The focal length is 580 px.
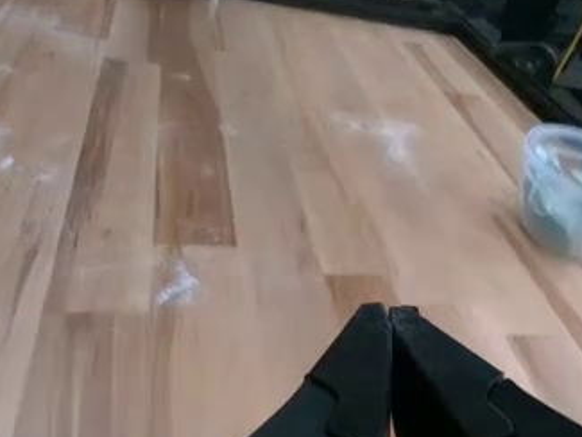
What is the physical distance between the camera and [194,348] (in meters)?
0.256

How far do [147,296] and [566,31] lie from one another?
347.1 cm

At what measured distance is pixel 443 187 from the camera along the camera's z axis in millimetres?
416

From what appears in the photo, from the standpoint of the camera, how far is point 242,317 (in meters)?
0.276

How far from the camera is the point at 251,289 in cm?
29.4

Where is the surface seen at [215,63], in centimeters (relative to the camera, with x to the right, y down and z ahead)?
(-6.4, -13.5, 51.4)

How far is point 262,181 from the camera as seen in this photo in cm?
37.6

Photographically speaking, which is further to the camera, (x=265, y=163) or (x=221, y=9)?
(x=221, y=9)

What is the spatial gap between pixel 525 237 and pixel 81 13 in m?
0.433

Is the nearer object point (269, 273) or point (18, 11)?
point (269, 273)

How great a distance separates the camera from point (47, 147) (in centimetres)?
35.9

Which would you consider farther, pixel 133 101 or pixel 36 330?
pixel 133 101

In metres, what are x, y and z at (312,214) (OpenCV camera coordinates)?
(0.014, -0.003, 0.357)

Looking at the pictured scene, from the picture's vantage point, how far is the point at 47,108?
396 millimetres

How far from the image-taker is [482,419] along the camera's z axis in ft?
0.202

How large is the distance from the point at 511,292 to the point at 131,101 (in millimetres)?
291

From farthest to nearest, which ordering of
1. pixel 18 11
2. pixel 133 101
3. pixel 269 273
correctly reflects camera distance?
pixel 18 11, pixel 133 101, pixel 269 273

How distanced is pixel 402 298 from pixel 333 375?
0.240 metres

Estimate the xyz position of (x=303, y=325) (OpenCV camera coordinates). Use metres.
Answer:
(0.007, 0.051, 0.279)

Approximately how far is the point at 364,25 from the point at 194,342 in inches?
21.27

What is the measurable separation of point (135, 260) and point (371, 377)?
237 mm

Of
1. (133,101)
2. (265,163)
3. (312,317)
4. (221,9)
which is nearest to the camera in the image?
(312,317)

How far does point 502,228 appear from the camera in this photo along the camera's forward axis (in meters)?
0.386
